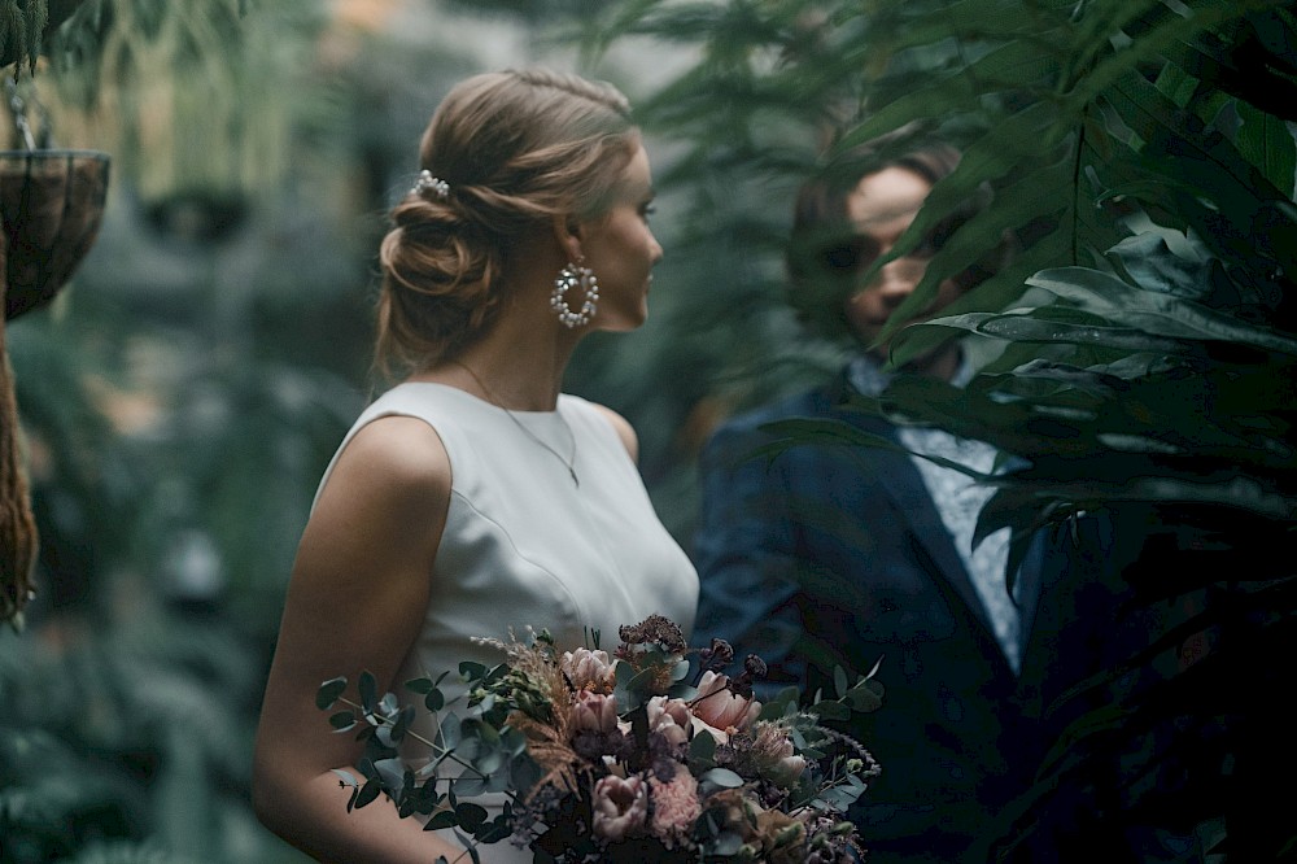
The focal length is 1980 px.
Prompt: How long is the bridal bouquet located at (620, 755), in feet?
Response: 1.4 ft.

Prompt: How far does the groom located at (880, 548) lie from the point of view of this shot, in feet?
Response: 6.2 ft.

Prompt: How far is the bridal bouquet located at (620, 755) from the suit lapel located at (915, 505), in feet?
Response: 2.0 ft.

